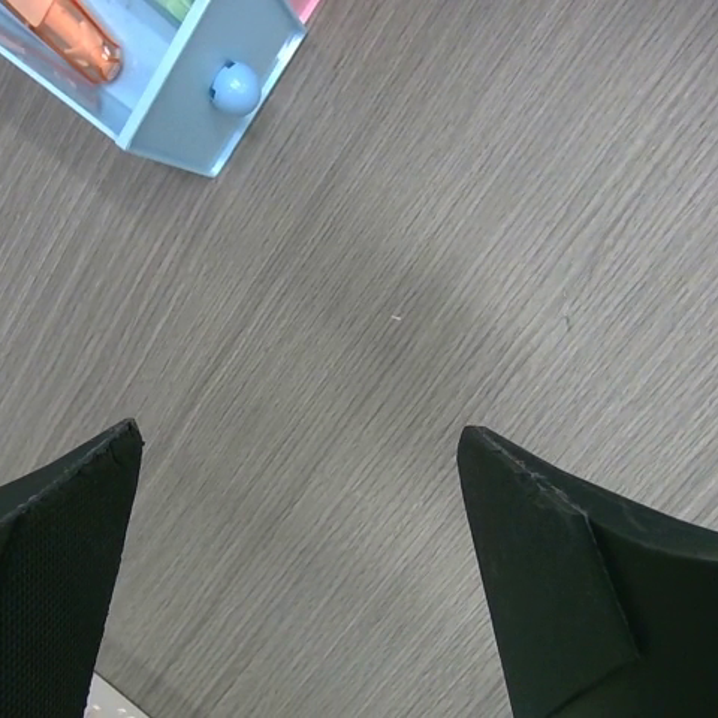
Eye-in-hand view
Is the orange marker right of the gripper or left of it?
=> left
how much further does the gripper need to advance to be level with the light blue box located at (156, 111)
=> ~10.6 centimetres
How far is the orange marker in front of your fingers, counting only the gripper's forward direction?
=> ~19.3 centimetres
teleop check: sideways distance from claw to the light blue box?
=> 4.9 centimetres to the left
